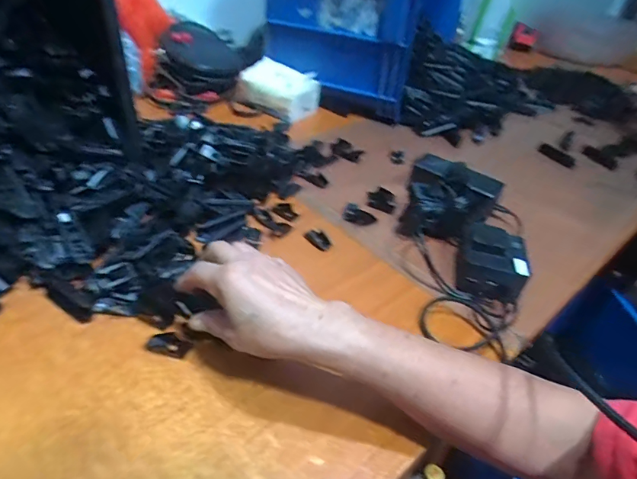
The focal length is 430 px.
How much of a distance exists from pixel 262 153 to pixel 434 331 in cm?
35.3

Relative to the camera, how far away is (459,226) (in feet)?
1.813

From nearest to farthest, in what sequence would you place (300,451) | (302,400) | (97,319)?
(300,451), (302,400), (97,319)

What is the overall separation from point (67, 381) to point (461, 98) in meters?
0.880

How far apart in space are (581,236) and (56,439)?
68.8cm

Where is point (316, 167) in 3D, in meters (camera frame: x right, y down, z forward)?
(-0.003, -0.117, 0.702)

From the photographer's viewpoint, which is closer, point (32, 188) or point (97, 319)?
point (97, 319)

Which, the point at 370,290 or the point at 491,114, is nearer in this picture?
the point at 370,290

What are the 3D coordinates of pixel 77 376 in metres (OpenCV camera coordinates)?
(-0.213, 0.121, 0.383)

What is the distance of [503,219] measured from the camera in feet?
2.093

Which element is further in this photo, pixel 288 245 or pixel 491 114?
pixel 491 114

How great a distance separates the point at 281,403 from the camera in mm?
379

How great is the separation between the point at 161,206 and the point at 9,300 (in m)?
0.196

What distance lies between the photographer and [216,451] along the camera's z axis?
34.3cm

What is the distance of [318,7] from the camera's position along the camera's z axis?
33.74 inches

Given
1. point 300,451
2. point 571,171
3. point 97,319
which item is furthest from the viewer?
point 571,171

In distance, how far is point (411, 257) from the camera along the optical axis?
0.546 meters

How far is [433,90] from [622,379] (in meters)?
0.800

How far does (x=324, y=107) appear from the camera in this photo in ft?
3.032

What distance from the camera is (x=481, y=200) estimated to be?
0.597m

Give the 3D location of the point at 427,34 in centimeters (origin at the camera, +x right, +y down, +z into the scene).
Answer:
(26.5, -50.0, 105.8)

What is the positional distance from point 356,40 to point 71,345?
2.384 ft

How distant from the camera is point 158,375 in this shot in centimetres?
39.2
